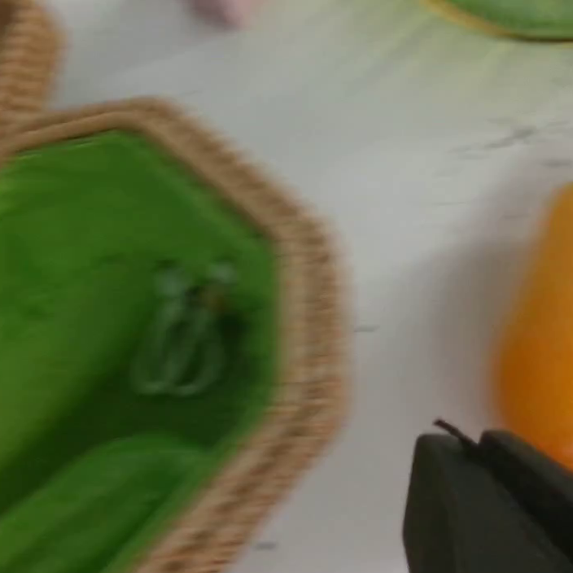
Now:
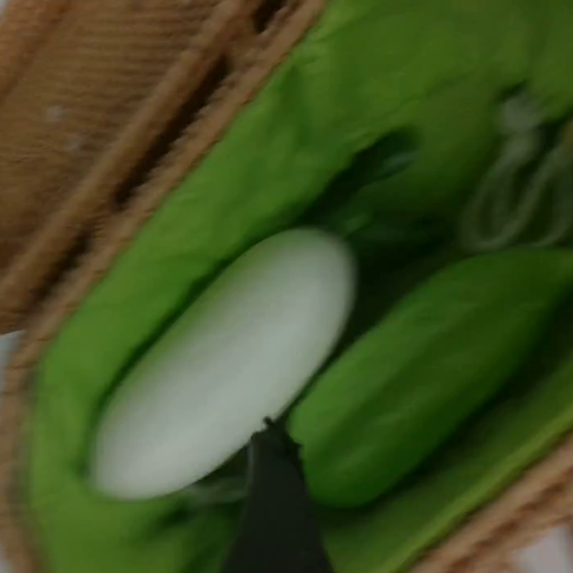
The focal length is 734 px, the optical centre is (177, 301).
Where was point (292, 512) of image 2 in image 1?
on the gripper
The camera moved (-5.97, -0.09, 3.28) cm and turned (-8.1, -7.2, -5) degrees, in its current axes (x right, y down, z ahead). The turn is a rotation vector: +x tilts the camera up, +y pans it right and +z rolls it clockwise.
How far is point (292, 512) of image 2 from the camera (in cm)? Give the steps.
Match in image 1: it moves with the camera, so can't triangulate
Depth by eye: about 8.8 cm
